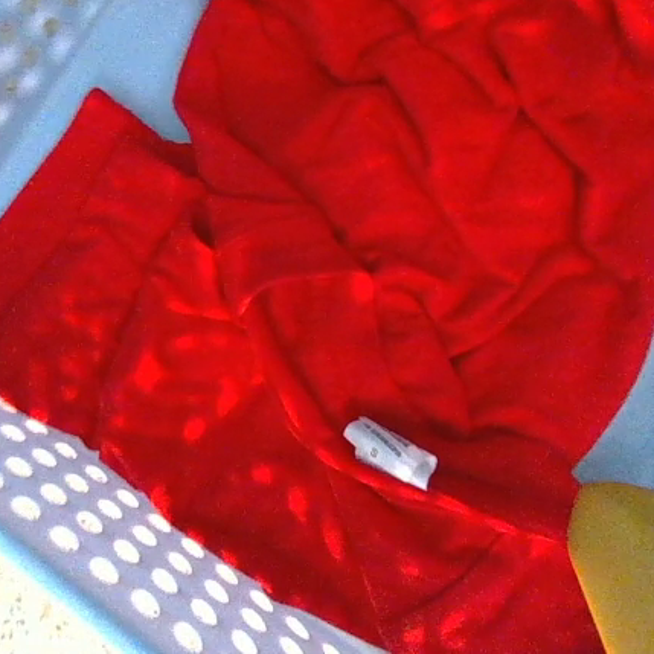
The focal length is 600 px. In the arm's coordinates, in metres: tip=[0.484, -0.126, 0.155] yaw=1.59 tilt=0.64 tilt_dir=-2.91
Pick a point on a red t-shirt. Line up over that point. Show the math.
Red t-shirt: pixel (383, 227)
Going straight down, the gripper lands at: (320, 451)
Error right in the image ≈ 0.023 m
Error up in the image ≈ 0.075 m
Image right, in the arm's axes = (cos(yaw), sin(yaw)) = (cos(1.59), sin(1.59)) = (-0.019, 1.000)
Image up, in the arm's axes = (-sin(yaw), cos(yaw)) = (-1.000, -0.019)
Move = error right · image right + error up · image up = 0.023 · (-0.019, 1.000) + 0.075 · (-1.000, -0.019) = (-0.075, 0.022) m
New position = tip + move = (0.484, -0.126) + (-0.075, 0.022) = (0.409, -0.104) m
Length of the move = √((-0.075)² + 0.022²) = 0.078 m
Already lined up (within 0.02 m)? 0.078 ≥ 0.02, so no
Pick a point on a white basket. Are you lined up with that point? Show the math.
White basket: pixel (3, 441)
Going straight down, the gripper lands at: (320, 451)
Error right in the image ≈ -0.103 m
Error up in the image ≈ 0.004 m
Image right, in the arm's axes = (cos(yaw), sin(yaw)) = (cos(1.59), sin(1.59)) = (-0.019, 1.000)
Image up, in the arm's axes = (-sin(yaw), cos(yaw)) = (-1.000, -0.019)
Move = error right · image right + error up · image up = -0.103 · (-0.019, 1.000) + 0.004 · (-1.000, -0.019) = (-0.002, -0.103) m
New position = tip + move = (0.484, -0.126) + (-0.002, -0.103) = (0.482, -0.229) m
Length of the move = √((-0.002)² + (-0.103)²) = 0.103 m
Lined up (within 0.02 m)? 0.103 ≥ 0.02, so no
